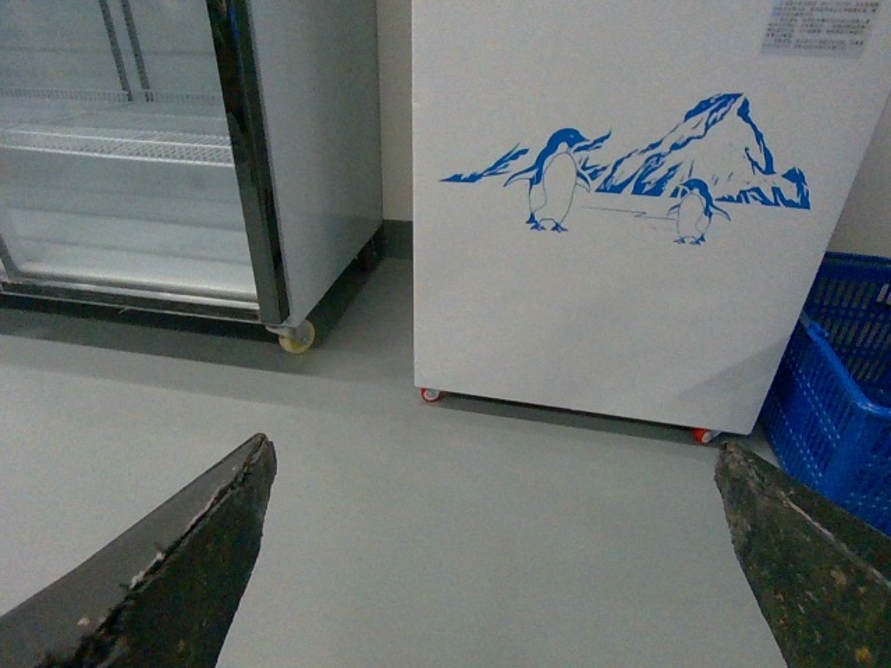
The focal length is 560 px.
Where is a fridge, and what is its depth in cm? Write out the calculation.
Location: (635, 166)
Endpoints: (414, 217), (837, 217)
Size in the image = 837 − 414 = 423 px
Real size ≈ 49.4 cm
Depth = focal length × real size / size in the image = 560 × 49.4 / 423 = 65.4 cm
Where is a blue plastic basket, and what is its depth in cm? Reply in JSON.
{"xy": [827, 414], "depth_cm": 69.1}
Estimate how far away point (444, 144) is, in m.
0.669
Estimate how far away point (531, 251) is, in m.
0.719
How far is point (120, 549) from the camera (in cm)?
7.0
